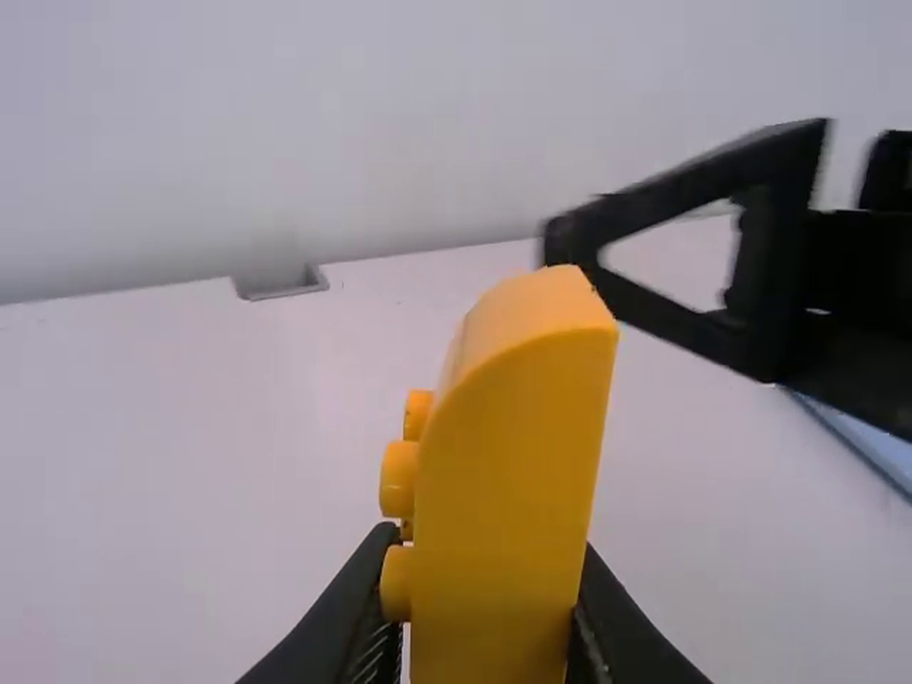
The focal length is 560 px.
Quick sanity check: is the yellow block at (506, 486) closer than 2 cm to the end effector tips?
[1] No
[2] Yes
[1] No

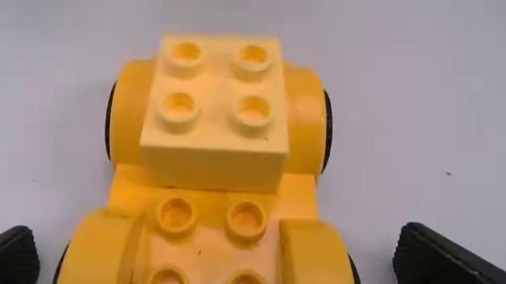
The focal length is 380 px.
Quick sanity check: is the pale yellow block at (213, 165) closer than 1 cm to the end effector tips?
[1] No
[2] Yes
[1] No

